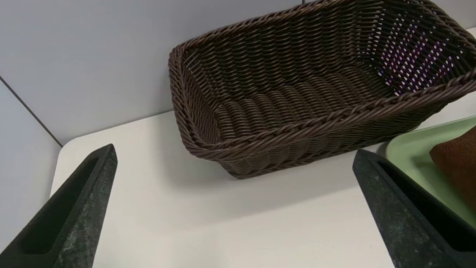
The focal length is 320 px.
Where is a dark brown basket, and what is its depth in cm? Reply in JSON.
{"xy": [318, 86], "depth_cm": 43.7}
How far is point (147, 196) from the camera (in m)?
0.407
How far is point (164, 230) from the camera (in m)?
0.372
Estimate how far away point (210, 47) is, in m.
0.410
